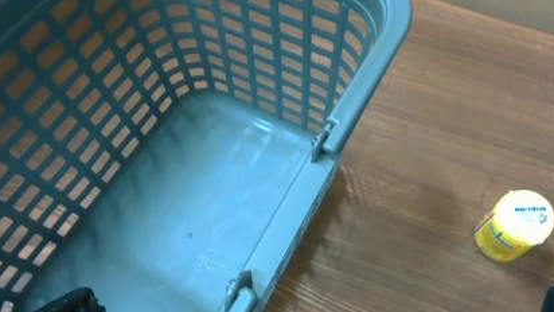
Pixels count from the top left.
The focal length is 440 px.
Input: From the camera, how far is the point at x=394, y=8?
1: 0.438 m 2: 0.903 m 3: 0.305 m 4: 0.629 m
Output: 3: 0.305 m
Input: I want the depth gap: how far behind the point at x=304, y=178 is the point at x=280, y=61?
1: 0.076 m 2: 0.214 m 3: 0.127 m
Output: 2: 0.214 m
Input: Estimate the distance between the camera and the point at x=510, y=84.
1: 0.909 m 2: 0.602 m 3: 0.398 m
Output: 2: 0.602 m
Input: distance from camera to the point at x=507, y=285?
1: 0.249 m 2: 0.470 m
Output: 2: 0.470 m
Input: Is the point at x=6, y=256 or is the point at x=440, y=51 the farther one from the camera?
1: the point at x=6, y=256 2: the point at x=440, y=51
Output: 2: the point at x=440, y=51
